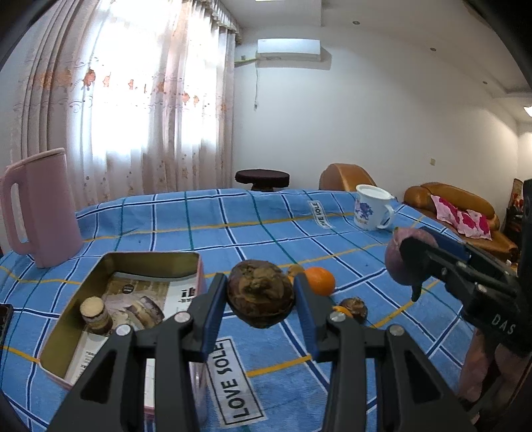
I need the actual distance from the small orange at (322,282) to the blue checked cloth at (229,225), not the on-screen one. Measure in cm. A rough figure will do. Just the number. 24
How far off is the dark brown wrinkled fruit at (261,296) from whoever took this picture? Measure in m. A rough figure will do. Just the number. 0.10
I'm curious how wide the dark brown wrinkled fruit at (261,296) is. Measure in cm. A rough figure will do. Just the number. 4
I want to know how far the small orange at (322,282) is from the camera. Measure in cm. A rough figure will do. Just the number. 23
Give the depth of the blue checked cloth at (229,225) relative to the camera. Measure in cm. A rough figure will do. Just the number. 42
